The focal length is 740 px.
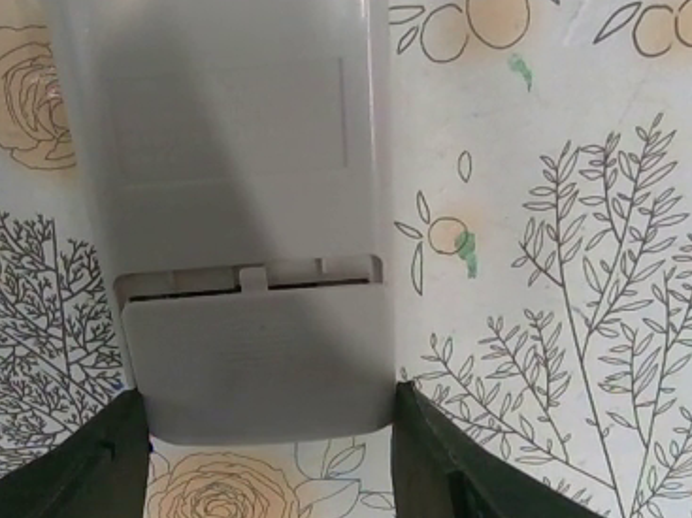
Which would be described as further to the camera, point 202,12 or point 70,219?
point 70,219

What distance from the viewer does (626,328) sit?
0.167 metres

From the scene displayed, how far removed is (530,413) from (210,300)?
0.279 ft

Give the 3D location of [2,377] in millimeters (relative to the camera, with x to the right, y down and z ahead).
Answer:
(-76, 26, 156)

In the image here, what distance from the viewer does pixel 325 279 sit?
0.434ft

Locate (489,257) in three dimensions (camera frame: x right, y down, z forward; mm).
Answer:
(29, 0, 156)

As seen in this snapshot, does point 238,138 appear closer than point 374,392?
Yes

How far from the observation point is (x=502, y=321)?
163mm

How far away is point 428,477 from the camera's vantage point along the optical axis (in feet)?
0.368

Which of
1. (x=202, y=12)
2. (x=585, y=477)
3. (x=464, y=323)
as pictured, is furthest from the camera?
(x=585, y=477)

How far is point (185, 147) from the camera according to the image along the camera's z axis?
0.120 metres

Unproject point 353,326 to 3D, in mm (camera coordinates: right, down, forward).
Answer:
(1, 12, 135)

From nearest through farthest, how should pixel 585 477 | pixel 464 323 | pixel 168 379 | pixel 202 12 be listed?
pixel 202 12, pixel 168 379, pixel 464 323, pixel 585 477

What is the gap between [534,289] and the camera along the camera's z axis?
160mm

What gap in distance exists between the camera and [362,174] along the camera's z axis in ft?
0.413

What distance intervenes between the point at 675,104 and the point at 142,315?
0.107m

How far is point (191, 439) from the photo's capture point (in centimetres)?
14.2

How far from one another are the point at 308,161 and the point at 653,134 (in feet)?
0.230

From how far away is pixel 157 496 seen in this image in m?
0.174

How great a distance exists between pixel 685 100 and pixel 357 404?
0.276 feet

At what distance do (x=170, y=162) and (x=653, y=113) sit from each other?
9.1 centimetres
